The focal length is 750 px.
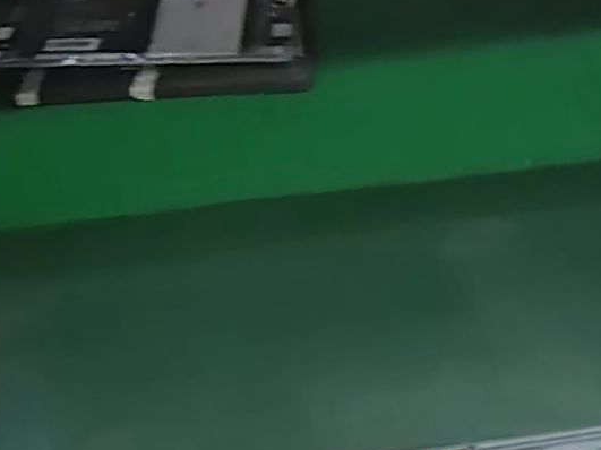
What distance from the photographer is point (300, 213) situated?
0.471 meters

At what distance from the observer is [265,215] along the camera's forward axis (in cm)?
46.7

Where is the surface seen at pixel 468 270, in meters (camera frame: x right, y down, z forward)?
(0.099, 0.027, 0.461)

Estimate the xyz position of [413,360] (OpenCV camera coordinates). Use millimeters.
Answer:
(64, 77, 440)

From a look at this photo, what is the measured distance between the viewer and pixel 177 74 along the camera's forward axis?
0.561 metres

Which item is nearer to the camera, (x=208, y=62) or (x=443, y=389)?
(x=443, y=389)

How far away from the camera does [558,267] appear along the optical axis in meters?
0.454

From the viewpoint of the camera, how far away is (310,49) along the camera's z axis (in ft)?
1.934

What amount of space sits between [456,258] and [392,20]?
1.081 ft

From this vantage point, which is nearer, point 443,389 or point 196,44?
point 443,389

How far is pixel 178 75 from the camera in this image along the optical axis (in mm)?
560

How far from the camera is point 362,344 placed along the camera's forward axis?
444 millimetres

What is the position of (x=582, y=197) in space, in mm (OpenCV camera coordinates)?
(166, -17, 463)

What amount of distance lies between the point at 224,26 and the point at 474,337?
12.04 inches

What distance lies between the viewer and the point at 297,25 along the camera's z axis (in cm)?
59.1

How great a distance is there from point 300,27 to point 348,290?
0.791 ft

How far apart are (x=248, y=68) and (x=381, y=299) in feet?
0.701

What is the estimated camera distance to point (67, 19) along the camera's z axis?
1.963ft

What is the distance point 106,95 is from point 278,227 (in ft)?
0.624

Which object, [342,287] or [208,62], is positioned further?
[208,62]

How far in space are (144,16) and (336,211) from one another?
25.6 cm
